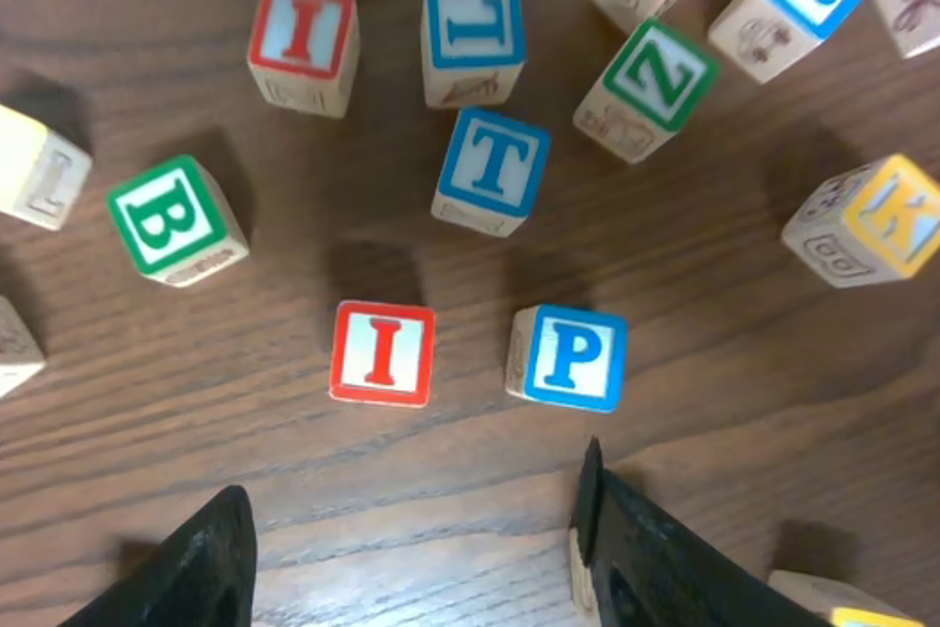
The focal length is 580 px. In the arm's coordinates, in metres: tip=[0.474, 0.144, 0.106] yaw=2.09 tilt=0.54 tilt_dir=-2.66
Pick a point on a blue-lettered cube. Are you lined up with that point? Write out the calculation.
Blue-lettered cube: pixel (496, 151)
Spot straight below the gripper: (400, 453)
Gap right in the picture ≈ 0.030 m
Gap up in the picture ≈ 0.097 m
Picture right, in the arm's axes = (cos(yaw), sin(yaw)) = (cos(2.09), sin(2.09)) = (-0.496, 0.868)
Picture up, in the arm's axes = (-sin(yaw), cos(yaw)) = (-0.868, -0.496)
Move = gap right × picture right + gap up × picture up = 0.030 × (-0.496, 0.868) + 0.097 × (-0.868, -0.496) = (-0.099, -0.022) m
New position = tip + move = (0.474, 0.144) + (-0.099, -0.022) = (0.375, 0.122) m
Length of the move = √((-0.099)² + (-0.022)²) = 0.101 m
Lined up (within 0.02 m)? 0.101 ≥ 0.02, so no
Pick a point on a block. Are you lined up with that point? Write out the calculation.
Block: pixel (385, 332)
Spot straight below the gripper: (400, 453)
Gap right in the picture ≈ -0.004 m
Gap up in the picture ≈ 0.041 m
Picture right, in the arm's axes = (cos(yaw), sin(yaw)) = (cos(2.09), sin(2.09)) = (-0.496, 0.868)
Picture up, in the arm's axes = (-sin(yaw), cos(yaw)) = (-0.868, -0.496)
Move = gap right × picture right + gap up × picture up = -0.004 × (-0.496, 0.868) + 0.041 × (-0.868, -0.496) = (-0.034, -0.024) m
New position = tip + move = (0.474, 0.144) + (-0.034, -0.024) = (0.440, 0.120) m
Length of the move = √((-0.034)² + (-0.024)²) = 0.042 m
Lined up (within 0.02 m)? 0.042 ≥ 0.02, so no
